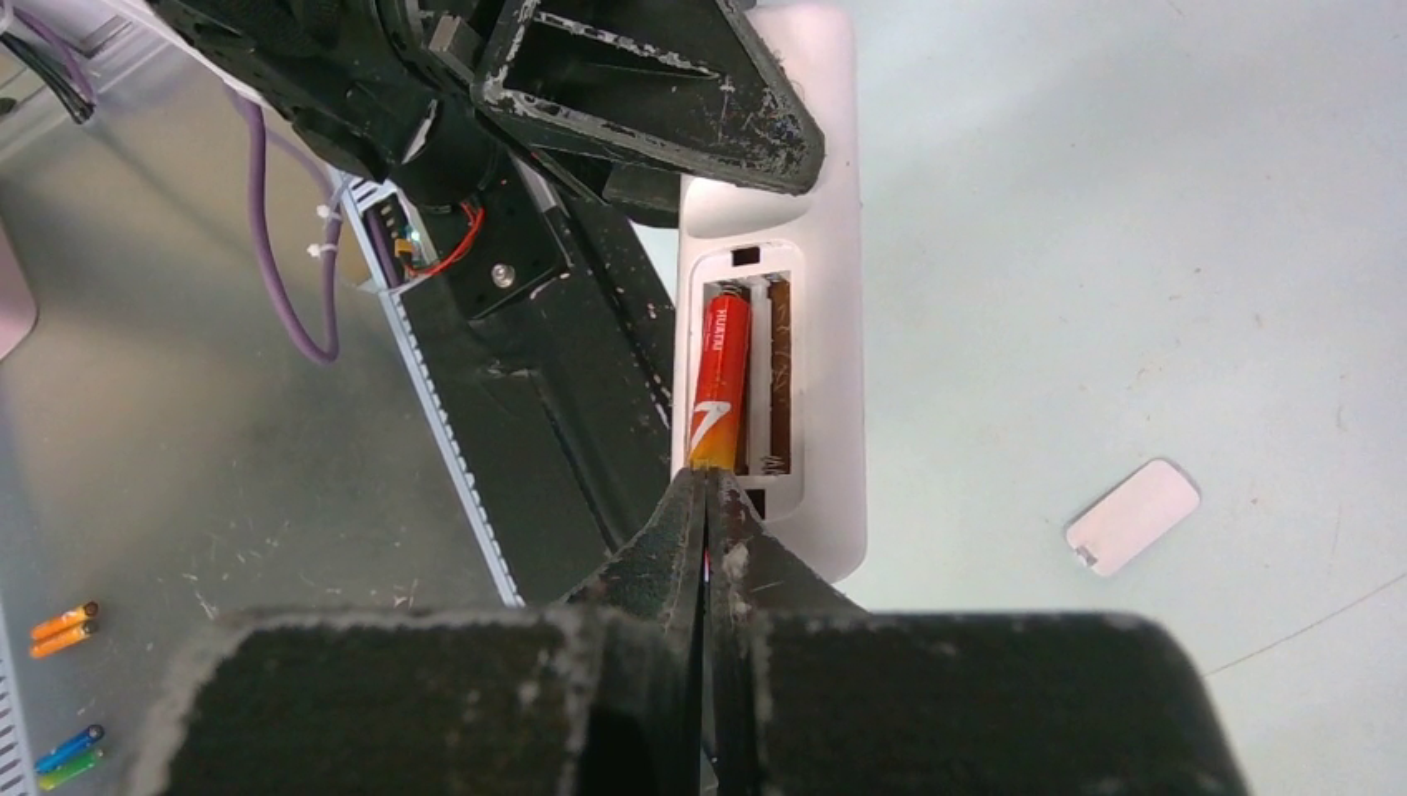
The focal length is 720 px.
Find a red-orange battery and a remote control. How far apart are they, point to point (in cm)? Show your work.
Red-orange battery: pixel (719, 378), depth ≈ 15.4 cm
Remote control: pixel (830, 315), depth ≈ 15.4 cm
Offset across the image ≈ 2.8 cm
Depth offset = 15.4 - 15.4 = 0.0 cm
Distance = sqrt(offset across the image^2 + depth offset^2) = sqrt(2.8^2 + 0.0^2) = 2.8 cm
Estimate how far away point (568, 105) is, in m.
0.172
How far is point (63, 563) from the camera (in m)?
0.473
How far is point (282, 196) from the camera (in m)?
0.488
